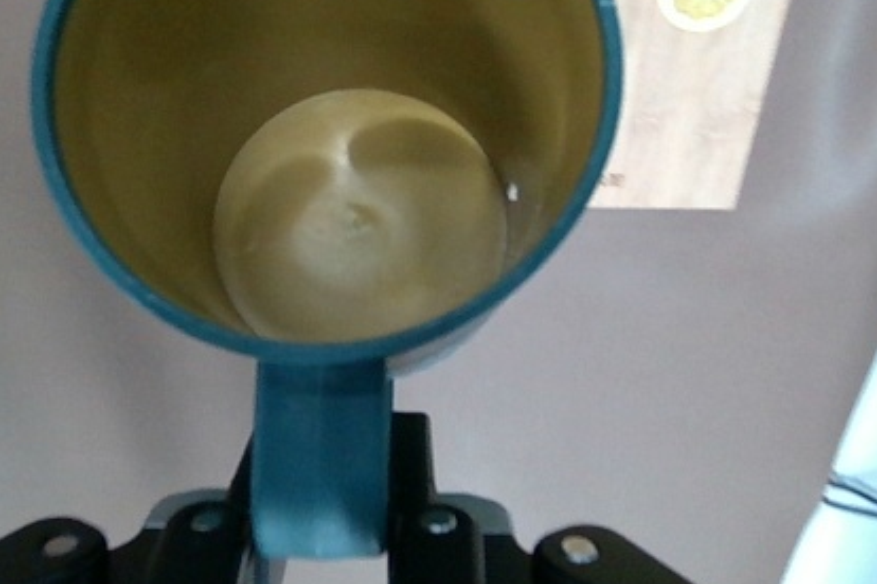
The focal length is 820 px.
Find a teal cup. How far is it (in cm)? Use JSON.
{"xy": [329, 87], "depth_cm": 20.3}
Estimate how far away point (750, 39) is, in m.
0.524
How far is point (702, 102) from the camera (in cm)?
54.9
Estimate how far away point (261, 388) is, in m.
0.120
